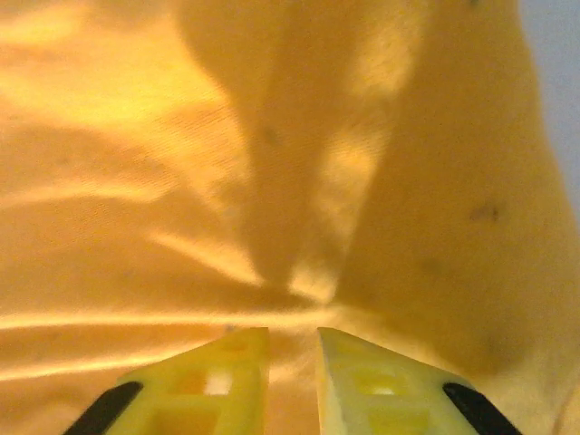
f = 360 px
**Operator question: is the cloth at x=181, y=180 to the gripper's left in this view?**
yes

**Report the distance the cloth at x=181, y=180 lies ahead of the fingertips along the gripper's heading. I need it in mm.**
around 18 mm

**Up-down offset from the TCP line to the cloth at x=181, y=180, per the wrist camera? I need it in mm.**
up by 39 mm

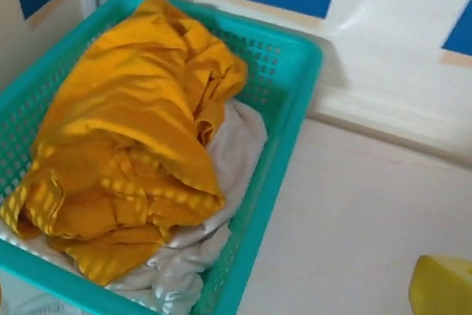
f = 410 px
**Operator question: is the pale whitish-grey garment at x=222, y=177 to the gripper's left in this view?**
no

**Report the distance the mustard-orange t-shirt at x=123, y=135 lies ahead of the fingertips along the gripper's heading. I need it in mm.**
around 265 mm

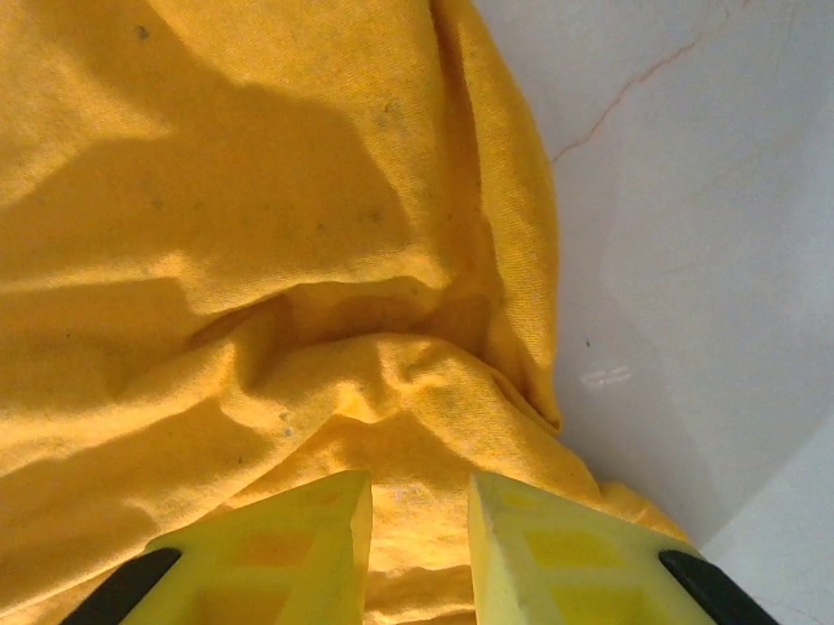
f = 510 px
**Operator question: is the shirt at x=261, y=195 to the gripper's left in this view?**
yes

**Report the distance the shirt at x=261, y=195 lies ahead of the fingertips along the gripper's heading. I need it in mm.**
around 79 mm

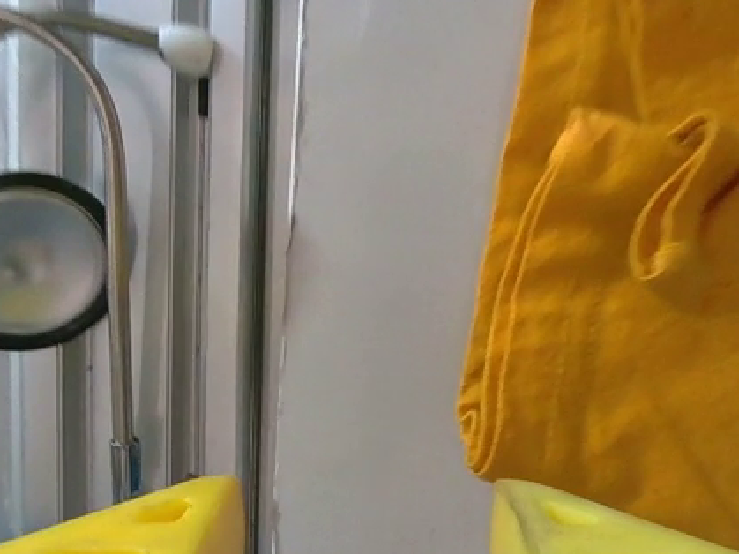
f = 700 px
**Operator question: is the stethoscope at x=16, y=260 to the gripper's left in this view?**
yes

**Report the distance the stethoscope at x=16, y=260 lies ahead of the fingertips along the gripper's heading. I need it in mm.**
around 81 mm

